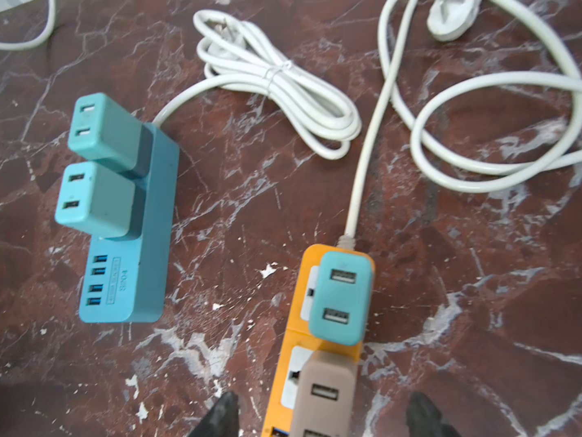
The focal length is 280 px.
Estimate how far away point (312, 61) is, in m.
0.262
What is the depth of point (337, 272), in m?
0.137
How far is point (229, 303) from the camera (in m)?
0.225
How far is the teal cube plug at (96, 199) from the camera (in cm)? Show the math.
True size ≈ 4.3 cm
Opposite edges: (89, 233), (104, 167)
Apparent size = √((104 - 89)² + (233 - 167)²) = 68 px
Distance = focal length × true size / apparent size = 280 × 4.3 / 68 = 17.7 cm
